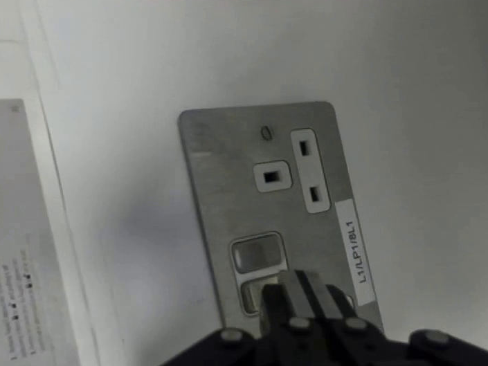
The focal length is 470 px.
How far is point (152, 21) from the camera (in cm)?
19.7
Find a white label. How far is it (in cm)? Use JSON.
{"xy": [350, 232], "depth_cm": 23.1}
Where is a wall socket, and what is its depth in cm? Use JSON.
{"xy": [261, 150], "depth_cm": 21.3}
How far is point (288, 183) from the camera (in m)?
0.218
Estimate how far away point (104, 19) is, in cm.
18.8
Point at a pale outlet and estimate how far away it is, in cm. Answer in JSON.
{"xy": [311, 173], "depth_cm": 22.5}
